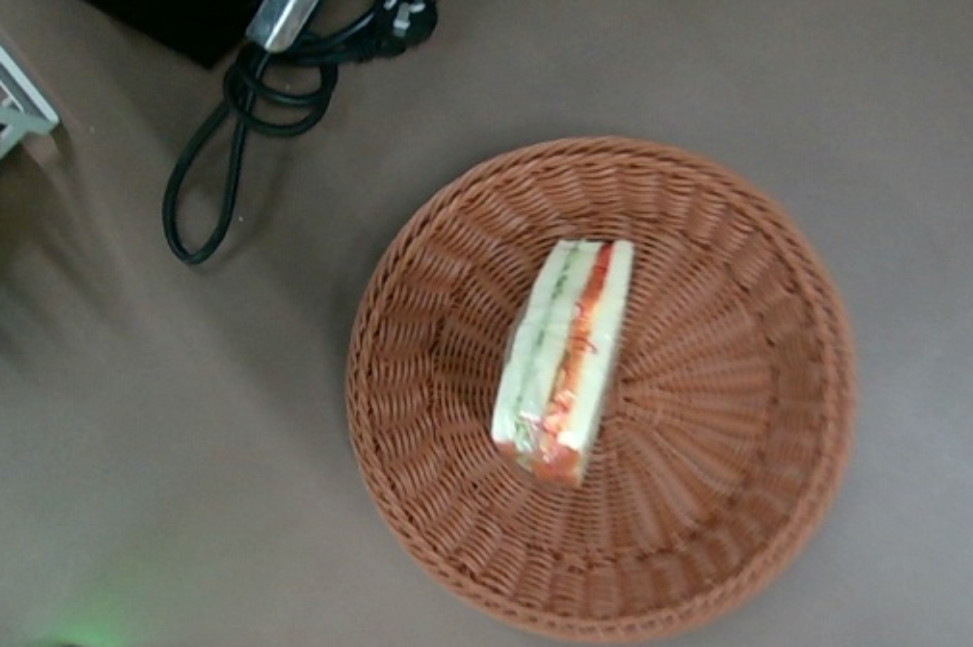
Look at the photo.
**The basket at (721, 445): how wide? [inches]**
about 11.5 inches

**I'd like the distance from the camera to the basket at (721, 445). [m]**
about 0.467 meters

